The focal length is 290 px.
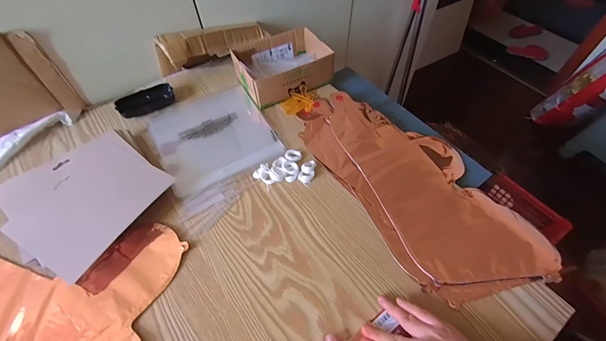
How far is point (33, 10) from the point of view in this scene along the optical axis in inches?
21.58

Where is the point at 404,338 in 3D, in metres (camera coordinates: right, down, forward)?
(0.122, 0.200, 0.346)

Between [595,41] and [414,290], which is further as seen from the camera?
[595,41]

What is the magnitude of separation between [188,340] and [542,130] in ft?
6.632

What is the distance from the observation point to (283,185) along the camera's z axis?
50.4 cm

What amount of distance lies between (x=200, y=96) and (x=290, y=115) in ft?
0.697

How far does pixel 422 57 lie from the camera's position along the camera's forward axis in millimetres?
1969

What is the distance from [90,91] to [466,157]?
77.7cm

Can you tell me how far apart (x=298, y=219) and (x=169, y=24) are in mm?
561

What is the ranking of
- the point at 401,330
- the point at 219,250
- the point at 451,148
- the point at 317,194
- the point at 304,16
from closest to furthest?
the point at 401,330 < the point at 219,250 < the point at 317,194 < the point at 451,148 < the point at 304,16

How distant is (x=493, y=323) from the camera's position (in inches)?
14.81

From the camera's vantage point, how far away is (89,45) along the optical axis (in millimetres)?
622

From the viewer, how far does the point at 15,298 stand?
1.329ft

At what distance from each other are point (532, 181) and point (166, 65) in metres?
2.019

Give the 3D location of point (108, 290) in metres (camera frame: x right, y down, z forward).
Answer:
(-0.270, 0.167, 0.409)

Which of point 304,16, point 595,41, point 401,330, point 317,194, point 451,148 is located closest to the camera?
point 401,330

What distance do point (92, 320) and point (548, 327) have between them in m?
0.591

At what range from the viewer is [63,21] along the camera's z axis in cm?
58.6

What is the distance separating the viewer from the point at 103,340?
36.9 centimetres

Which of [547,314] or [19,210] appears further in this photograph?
[19,210]

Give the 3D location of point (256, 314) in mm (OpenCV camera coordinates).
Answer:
(-61, 191, 387)

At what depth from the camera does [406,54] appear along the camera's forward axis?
112.3cm

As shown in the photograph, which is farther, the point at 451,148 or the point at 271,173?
the point at 451,148
